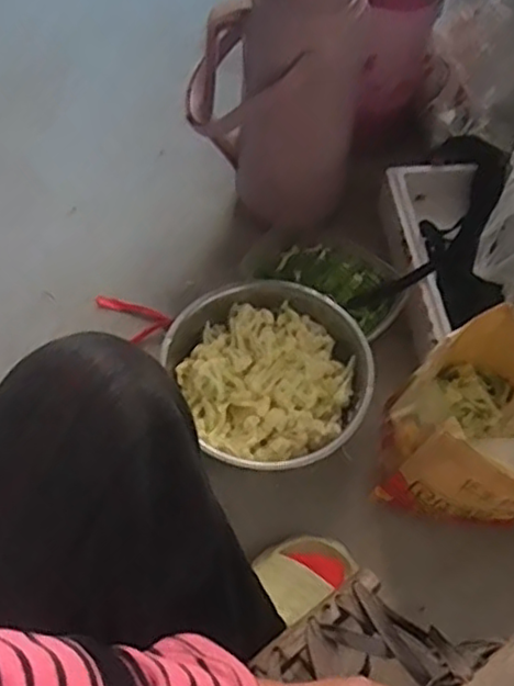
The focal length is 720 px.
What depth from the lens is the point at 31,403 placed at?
0.396 m

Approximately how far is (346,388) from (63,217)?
48.4 cm

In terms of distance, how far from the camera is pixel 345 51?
33.32 inches

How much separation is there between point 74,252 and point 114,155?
7.60 inches

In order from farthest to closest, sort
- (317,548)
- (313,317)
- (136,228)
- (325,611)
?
(136,228) → (313,317) → (317,548) → (325,611)

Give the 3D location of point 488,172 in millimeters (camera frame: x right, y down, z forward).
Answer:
(322, -235, 1025)

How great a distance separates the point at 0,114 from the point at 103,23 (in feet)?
0.843

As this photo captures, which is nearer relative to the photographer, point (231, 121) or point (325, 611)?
point (325, 611)

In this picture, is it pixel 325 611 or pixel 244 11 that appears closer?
pixel 325 611

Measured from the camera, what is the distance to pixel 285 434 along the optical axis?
816 millimetres

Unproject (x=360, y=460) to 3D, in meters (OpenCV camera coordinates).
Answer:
(0.125, 0.141, 0.858)

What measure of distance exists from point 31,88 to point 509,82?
2.393 ft

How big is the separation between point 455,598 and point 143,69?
0.946 metres

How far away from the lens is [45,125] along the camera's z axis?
1146 mm

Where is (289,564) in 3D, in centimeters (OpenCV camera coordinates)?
(3.4, 23.1, 73.6)

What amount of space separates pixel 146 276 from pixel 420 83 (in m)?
0.491

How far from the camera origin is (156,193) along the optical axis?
1091mm

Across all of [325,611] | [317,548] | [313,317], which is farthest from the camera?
[313,317]

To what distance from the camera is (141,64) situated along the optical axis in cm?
122.9

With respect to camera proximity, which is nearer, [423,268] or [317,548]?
[317,548]

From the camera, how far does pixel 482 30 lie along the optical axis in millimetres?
1046

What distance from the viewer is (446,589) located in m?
0.787

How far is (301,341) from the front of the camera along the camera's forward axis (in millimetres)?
875
